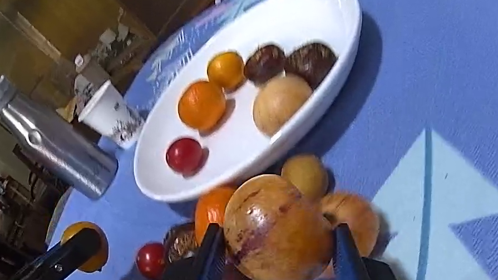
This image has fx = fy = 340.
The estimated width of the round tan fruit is 0.043 m.
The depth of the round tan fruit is 0.114 m.
